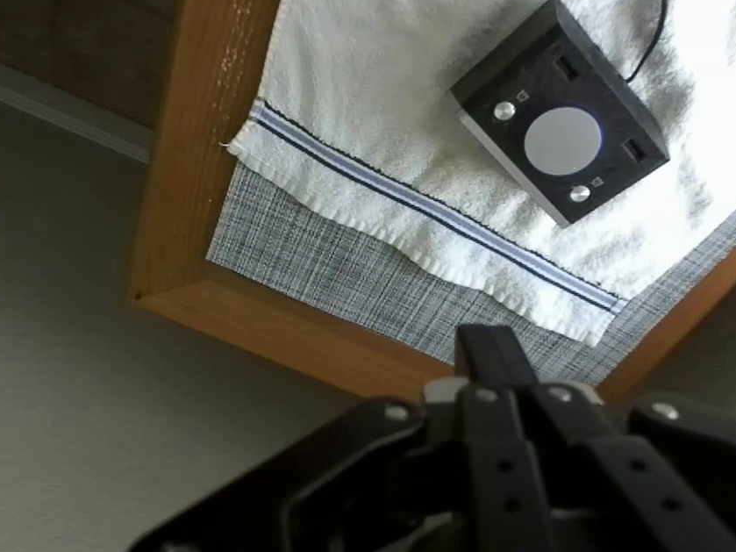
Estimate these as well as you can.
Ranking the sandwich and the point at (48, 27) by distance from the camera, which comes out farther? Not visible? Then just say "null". null
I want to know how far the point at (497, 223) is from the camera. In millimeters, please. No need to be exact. 451 millimetres.
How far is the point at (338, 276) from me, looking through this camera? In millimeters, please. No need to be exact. 506 millimetres.
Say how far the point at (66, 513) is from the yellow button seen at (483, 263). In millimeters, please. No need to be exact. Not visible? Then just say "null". null
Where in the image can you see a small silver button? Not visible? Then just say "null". (504, 110)
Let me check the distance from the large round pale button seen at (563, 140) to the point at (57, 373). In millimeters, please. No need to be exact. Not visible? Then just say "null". 636 millimetres.
